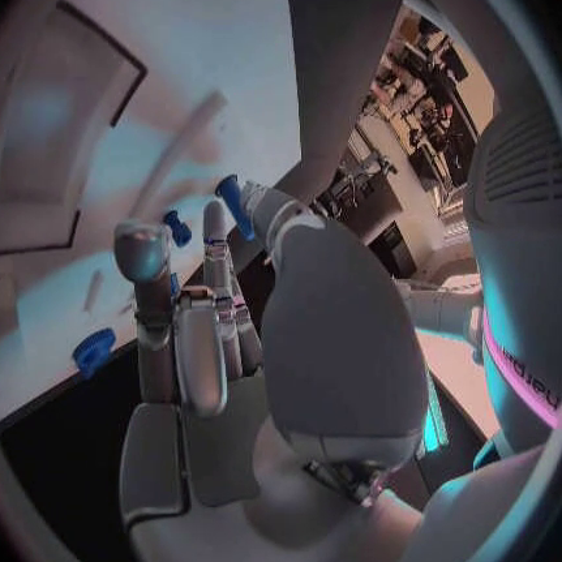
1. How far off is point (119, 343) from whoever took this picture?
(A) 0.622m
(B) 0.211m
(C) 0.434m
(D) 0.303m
B
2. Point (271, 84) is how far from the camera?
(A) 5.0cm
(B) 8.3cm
B
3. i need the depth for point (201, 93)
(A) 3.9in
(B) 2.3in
B
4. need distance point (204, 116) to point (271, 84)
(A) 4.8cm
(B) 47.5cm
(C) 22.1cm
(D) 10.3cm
A
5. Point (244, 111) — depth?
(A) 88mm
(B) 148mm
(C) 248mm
A
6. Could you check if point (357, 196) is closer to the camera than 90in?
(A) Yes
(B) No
A
